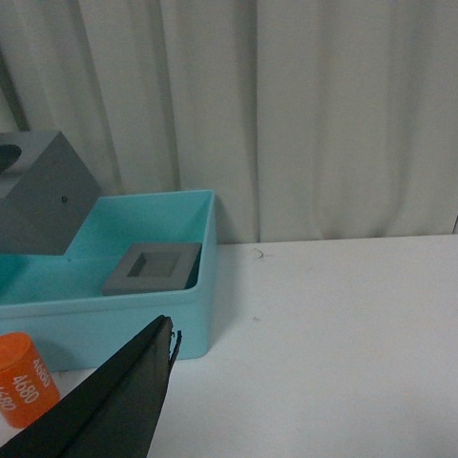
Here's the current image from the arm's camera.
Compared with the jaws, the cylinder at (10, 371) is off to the left.
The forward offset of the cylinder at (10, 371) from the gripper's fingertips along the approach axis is 14.0cm.
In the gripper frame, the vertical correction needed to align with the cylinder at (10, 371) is 19.1cm down.
